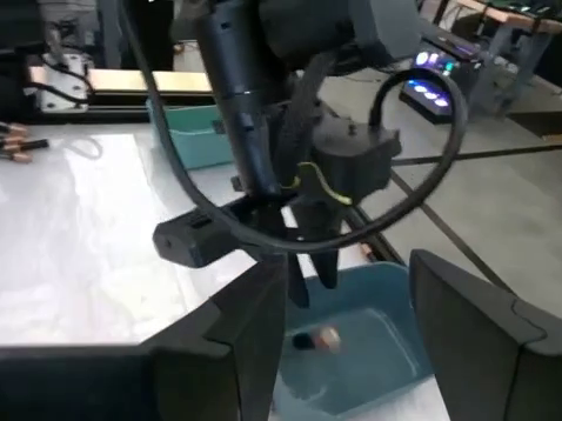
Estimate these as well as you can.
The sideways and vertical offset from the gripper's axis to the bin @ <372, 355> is 4.6 centimetres to the right and 19.2 centimetres down.
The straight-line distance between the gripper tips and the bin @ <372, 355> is 26.8 centimetres.
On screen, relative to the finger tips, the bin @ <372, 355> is lower.
